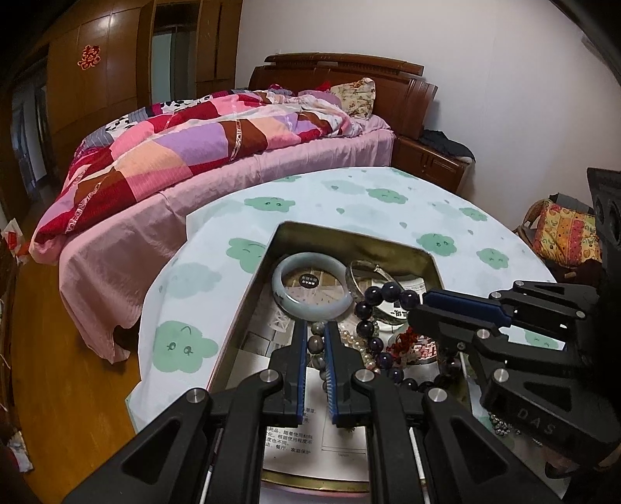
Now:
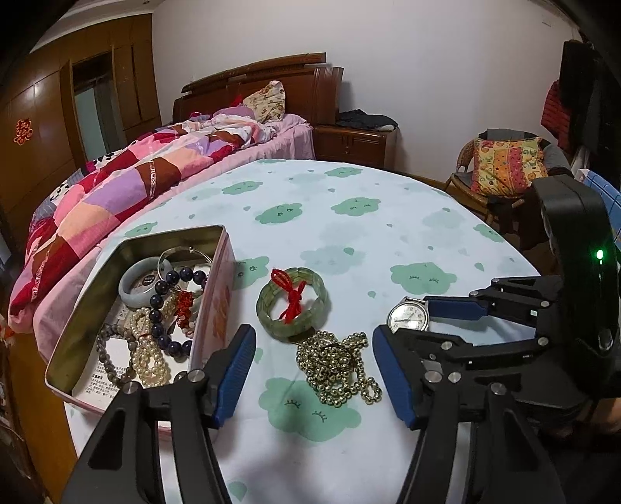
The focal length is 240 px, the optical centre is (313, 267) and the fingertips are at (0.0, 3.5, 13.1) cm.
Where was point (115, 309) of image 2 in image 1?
[264, 312]
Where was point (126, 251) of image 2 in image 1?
[284, 237]
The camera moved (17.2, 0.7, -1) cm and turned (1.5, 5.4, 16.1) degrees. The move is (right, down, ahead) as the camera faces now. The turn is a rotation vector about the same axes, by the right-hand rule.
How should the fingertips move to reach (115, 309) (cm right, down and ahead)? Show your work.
Match in image 1: (264, 312)
Lens distortion: too large to triangulate
Depth by eye ≈ 19.3 cm
Right of the camera ≈ -21.7 cm
Down from the camera ≈ 4.6 cm
Offset = (right, down, depth) - fingertips = (-21.7, 4.6, 19.3) - (0.0, 3.5, 13.1) = (-21.7, 1.1, 6.2) cm
Between the fingers? no
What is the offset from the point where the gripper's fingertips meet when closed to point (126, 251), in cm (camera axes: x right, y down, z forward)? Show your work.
Match in image 1: (284, 237)
Lens distortion: too large to triangulate
Depth by eye ≈ 22.3 cm
Right of the camera ≈ -22.5 cm
Down from the camera ≈ -1.9 cm
Offset = (right, down, depth) - fingertips = (-22.5, -1.9, 22.3) - (0.0, 3.5, 13.1) = (-22.5, -5.4, 9.2) cm
Between the fingers? no
